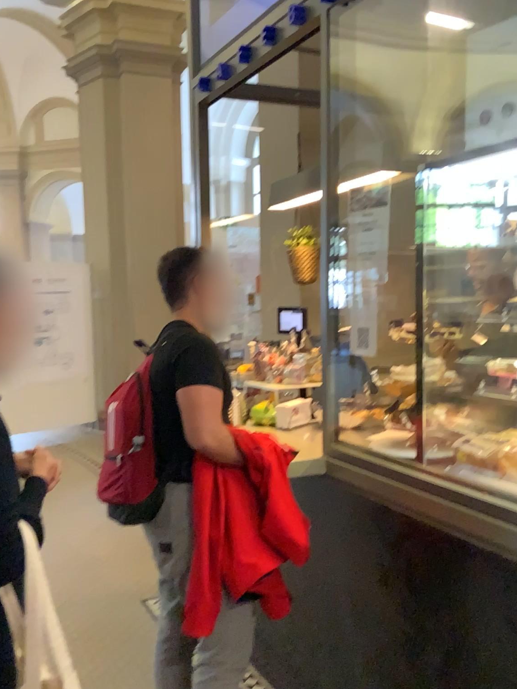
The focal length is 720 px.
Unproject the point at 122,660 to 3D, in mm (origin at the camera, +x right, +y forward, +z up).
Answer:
(-569, 2996, -1327)

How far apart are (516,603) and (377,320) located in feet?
3.18

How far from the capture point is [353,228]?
2.27 meters

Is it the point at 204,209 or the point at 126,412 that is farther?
the point at 204,209

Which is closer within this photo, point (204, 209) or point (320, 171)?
point (320, 171)

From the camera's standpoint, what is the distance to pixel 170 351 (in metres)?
2.07

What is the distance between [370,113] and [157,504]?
2.65m

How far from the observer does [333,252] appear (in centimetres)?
234

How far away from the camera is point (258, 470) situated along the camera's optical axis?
2.06 meters

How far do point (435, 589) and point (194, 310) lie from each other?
1083mm

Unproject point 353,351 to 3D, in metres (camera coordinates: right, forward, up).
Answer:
(0.30, 2.32, -0.02)

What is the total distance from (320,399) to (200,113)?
4.99 feet

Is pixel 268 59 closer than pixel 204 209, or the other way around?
pixel 268 59

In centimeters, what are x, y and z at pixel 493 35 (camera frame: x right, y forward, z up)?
(59, 187, 78)

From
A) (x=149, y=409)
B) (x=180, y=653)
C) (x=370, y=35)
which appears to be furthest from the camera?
(x=370, y=35)

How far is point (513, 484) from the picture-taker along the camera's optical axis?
5.82 ft

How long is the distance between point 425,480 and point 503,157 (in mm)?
847

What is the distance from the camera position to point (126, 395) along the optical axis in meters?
2.14

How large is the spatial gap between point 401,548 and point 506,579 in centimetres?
40

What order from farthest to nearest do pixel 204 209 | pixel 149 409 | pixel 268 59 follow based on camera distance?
pixel 204 209
pixel 268 59
pixel 149 409

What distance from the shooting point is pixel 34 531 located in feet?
4.46

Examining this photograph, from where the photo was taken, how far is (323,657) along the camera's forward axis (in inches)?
95.4

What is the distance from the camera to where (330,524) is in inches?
92.1
